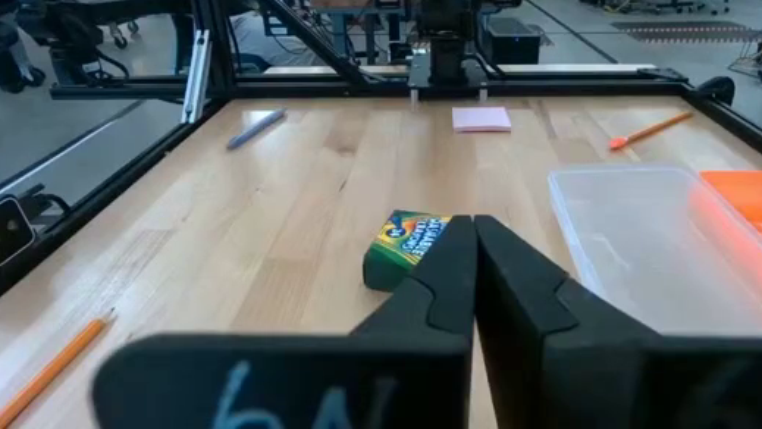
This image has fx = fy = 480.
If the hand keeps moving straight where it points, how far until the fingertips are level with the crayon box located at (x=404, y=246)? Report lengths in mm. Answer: 217 millimetres along the approach axis.
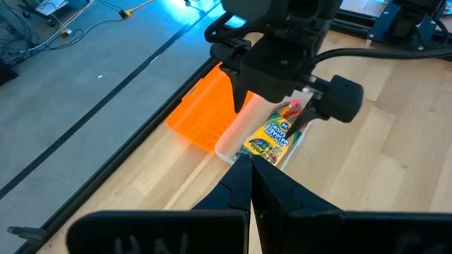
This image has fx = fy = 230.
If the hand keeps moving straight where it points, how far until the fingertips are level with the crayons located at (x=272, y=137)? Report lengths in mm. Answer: 302 millimetres along the approach axis.
